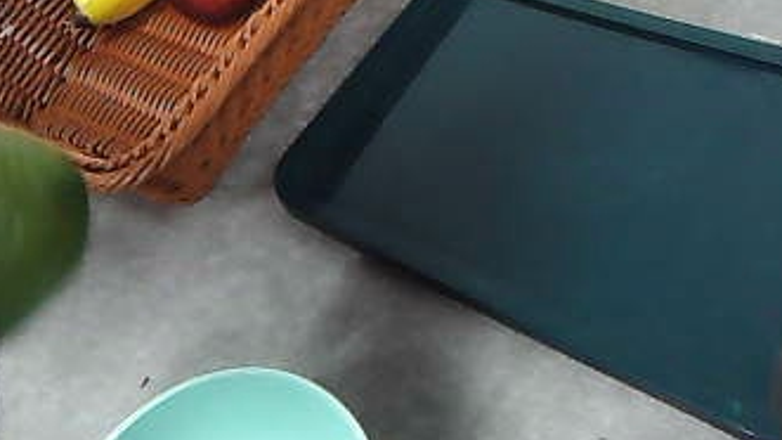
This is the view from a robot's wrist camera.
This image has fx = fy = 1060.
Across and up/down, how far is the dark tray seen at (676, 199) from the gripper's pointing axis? Right: 117 mm and down: 110 mm
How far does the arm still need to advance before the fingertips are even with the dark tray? Approx. 281 mm
